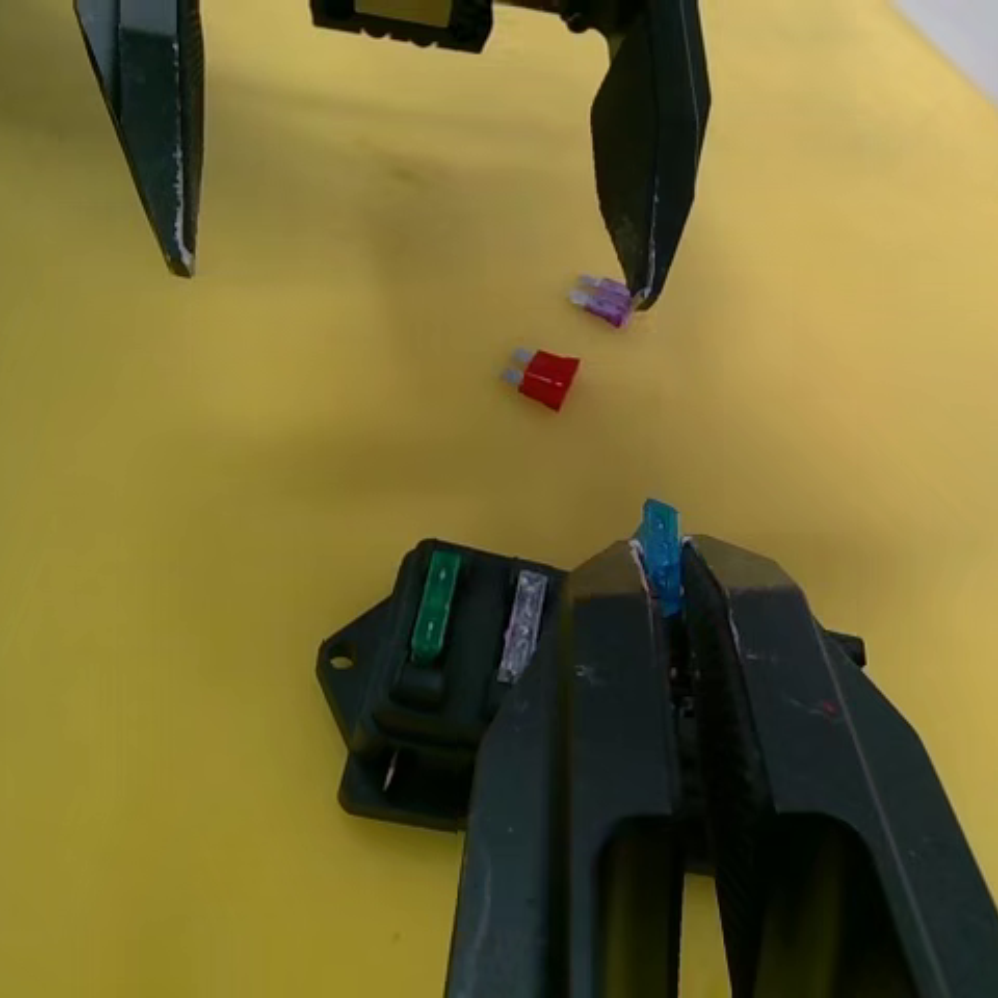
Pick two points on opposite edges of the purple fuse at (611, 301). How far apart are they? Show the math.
Actual span ~ 2.0 cm
Endpoints: (577, 283), (630, 312)
Apparent span = sqrt((630 - 577)**2 + (312 - 283)**2) = 60 px
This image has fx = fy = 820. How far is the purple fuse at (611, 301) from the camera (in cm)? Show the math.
Depth = focal length * actual span / apparent span = 820 * 2.0 / 60 = 27.3 cm
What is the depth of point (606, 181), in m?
0.17
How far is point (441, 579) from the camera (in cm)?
14.6
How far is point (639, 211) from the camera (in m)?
0.15
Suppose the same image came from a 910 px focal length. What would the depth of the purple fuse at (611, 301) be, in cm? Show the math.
Depth = focal length * actual span / apparent span = 910 * 2.0 / 60 = 30.3 cm
